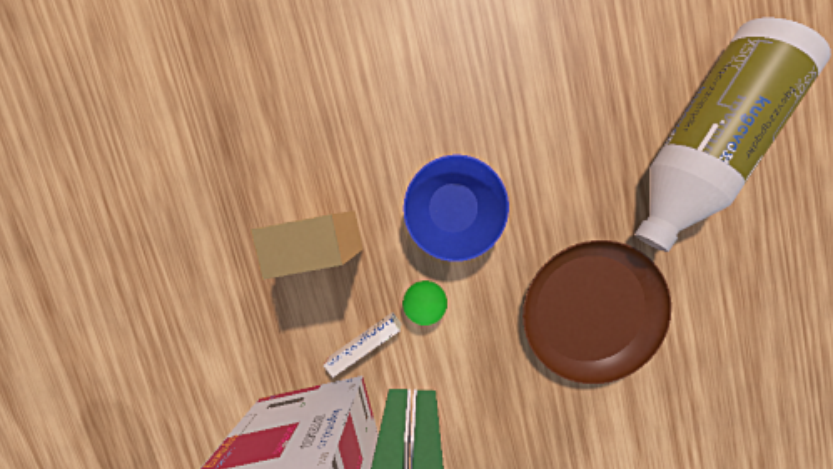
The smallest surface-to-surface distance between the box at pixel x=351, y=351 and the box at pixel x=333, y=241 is 6.4 centimeters.
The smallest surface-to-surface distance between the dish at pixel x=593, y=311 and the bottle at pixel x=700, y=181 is 0.8 centimeters.
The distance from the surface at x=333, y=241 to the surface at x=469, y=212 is 15.0 centimeters.
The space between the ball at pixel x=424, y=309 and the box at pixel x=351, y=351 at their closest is 1.2 centimeters.
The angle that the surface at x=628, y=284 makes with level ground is 1 deg.
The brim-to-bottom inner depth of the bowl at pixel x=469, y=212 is 3.9 centimeters.
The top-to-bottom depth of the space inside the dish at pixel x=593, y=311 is 1.7 centimeters.
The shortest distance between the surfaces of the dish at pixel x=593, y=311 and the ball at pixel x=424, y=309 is 6.7 centimeters.
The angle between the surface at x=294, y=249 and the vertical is 90 deg.
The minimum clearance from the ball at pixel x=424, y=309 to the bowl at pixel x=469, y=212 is 2.8 centimeters.
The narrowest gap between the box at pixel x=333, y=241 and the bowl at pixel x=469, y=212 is 4.4 centimeters.
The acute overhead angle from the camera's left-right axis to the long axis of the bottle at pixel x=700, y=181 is 60 deg.
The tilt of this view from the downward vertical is 4 deg.
